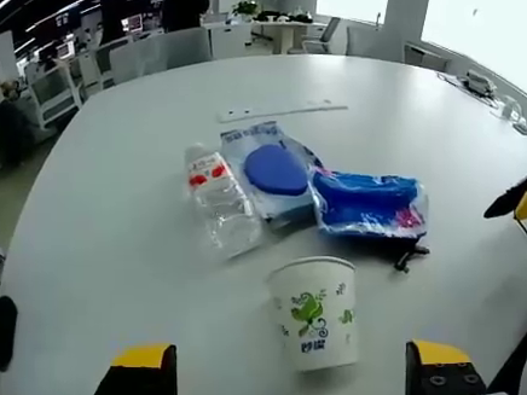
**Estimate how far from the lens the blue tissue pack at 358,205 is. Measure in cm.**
26.6 cm from the camera.

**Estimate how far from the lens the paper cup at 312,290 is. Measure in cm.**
17.9 cm from the camera.

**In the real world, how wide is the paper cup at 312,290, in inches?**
Roughly 2.4 in.

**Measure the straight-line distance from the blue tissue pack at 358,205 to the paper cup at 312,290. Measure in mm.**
About 125 mm apart.

